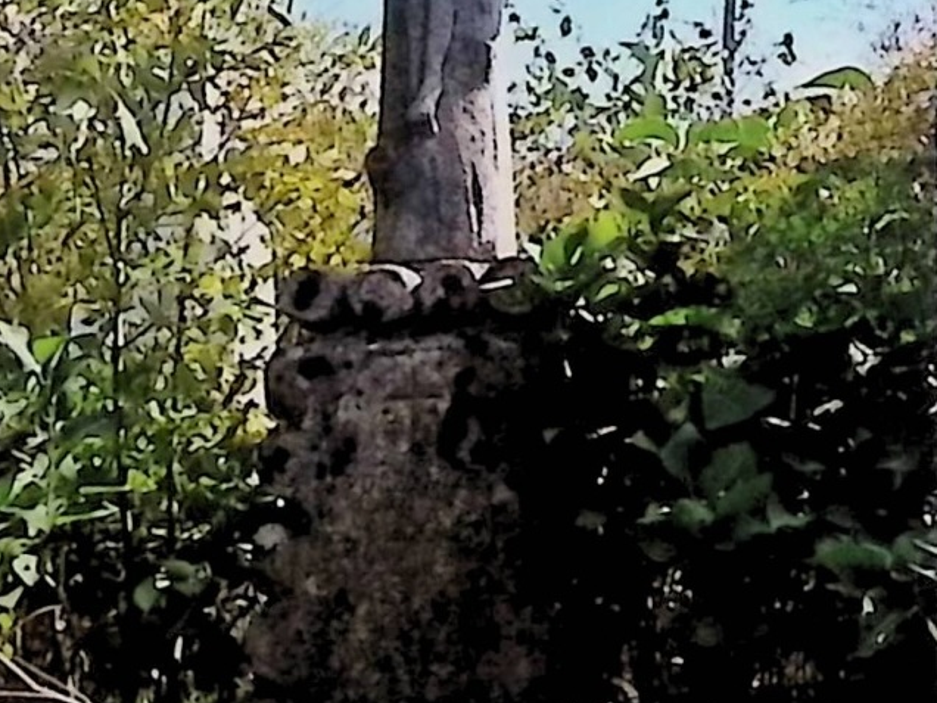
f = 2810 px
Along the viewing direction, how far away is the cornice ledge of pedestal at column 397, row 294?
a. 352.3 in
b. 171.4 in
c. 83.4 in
b
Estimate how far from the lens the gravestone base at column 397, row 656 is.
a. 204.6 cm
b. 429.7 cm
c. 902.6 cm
b
